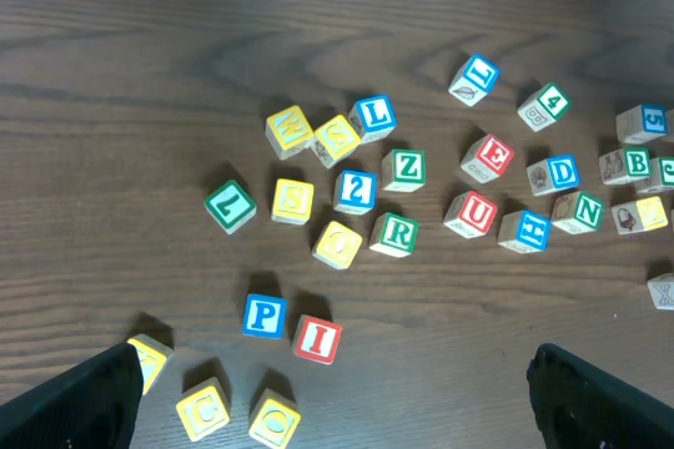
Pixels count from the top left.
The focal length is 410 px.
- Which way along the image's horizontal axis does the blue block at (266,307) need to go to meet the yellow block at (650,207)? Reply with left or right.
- Right.
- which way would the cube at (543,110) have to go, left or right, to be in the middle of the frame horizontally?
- Left.
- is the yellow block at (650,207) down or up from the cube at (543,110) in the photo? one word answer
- Down.
